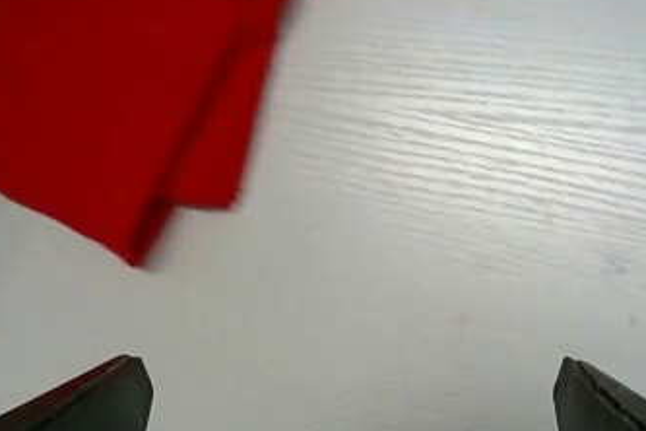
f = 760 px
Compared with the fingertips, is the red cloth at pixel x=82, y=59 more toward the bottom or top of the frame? top
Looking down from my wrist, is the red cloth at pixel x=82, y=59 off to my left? yep
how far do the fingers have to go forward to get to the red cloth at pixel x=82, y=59 10 in
